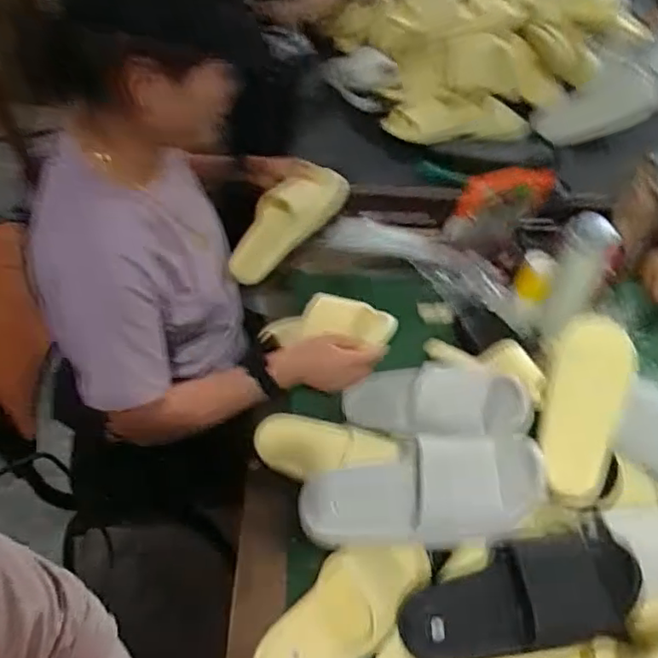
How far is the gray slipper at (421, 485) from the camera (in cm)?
74.5
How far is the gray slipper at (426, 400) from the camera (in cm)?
84.5
